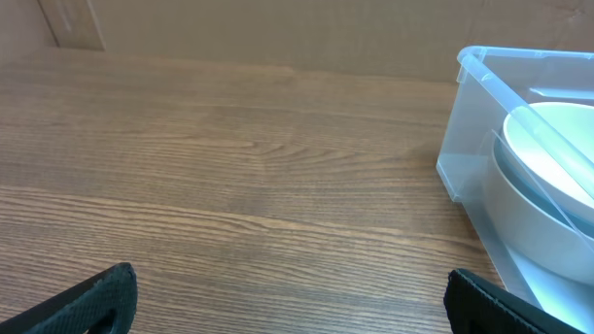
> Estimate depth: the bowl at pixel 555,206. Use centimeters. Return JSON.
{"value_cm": 22.4}
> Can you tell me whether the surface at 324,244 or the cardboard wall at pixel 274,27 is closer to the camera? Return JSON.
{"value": "surface at 324,244"}
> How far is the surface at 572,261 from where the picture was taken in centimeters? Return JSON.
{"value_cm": 23.3}
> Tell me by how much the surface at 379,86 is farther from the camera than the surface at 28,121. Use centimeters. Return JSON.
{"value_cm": 14.2}
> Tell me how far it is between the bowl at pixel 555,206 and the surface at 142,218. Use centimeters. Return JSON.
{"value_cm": 34.2}
